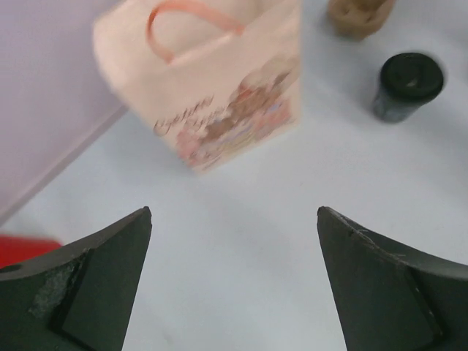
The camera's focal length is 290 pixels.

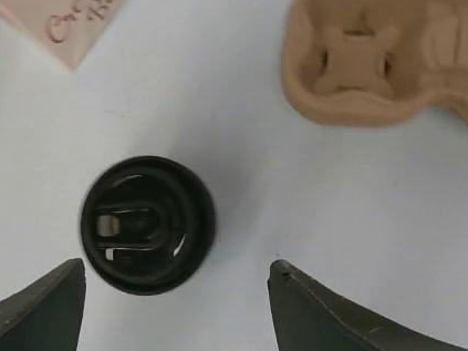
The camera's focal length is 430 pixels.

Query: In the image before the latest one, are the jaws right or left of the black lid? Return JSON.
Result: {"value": "left"}
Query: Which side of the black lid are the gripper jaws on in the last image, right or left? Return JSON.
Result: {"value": "right"}
